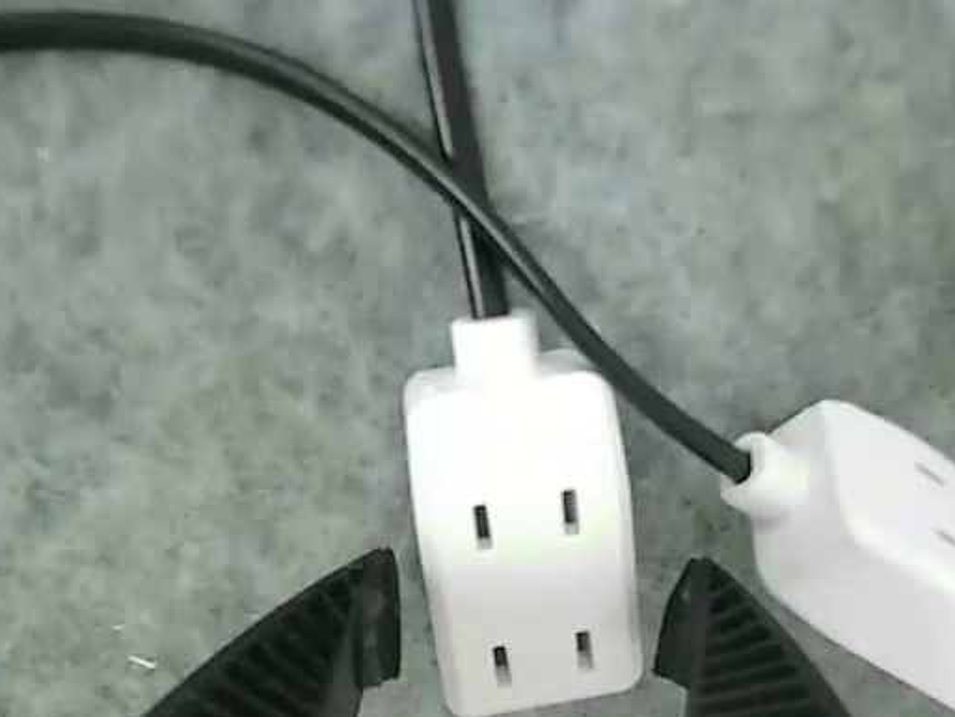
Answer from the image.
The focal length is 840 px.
What gripper opening do I need for the white outlet socket?
=> About 3.0 centimetres, judging by the image.
Give an estimate of the overall length of the white outlet socket.
=> I'd guess 5.8 centimetres.
